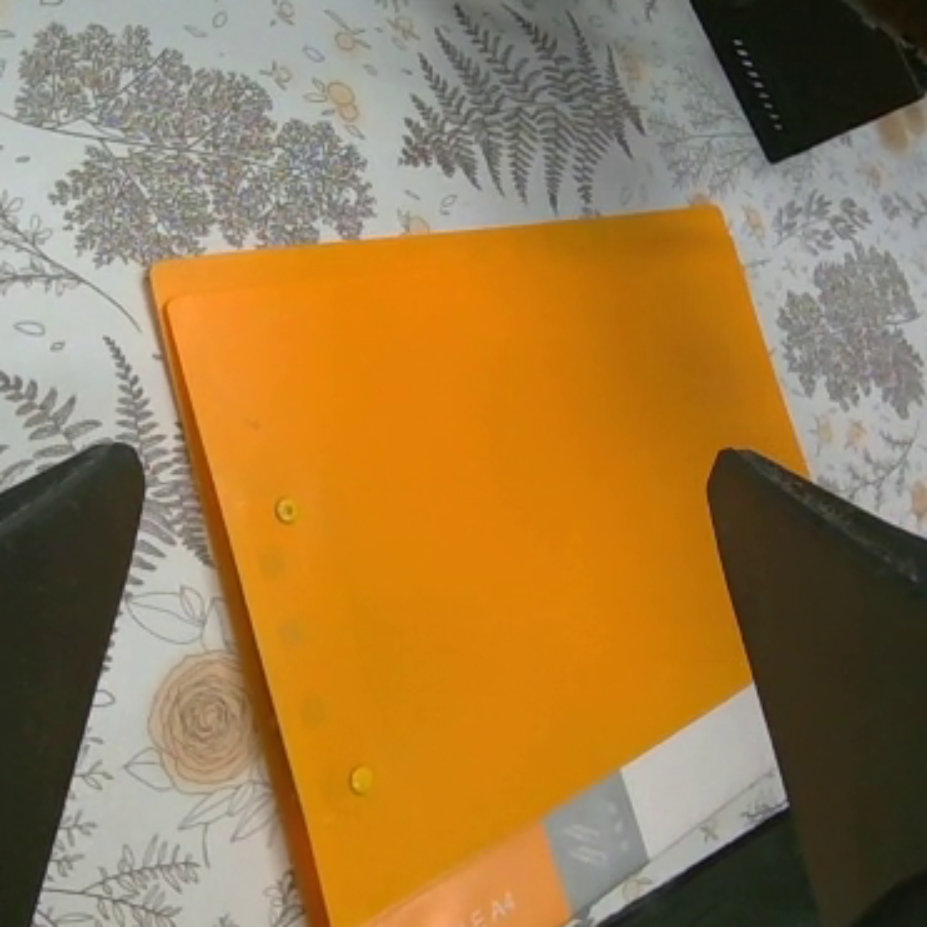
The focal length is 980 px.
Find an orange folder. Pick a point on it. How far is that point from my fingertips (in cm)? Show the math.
Where the fingertips would meet: at (423, 472), depth ≈ 14.9 cm
Orange folder: at (456, 433), depth ≈ 36.3 cm
Ahead = object depth - fingertip depth = 36.3 - 14.9 = 21.4 cm
Right of the fingertips ≈ 1.0 cm
Down from the fingertips ≈ 1.1 cm
Distance = √(ahead² + right² + down²) = √(21.4² + 1.0² + 1.1²) = 21.5 cm
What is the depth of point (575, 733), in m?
0.358
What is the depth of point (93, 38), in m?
0.322
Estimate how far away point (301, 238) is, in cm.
35.2
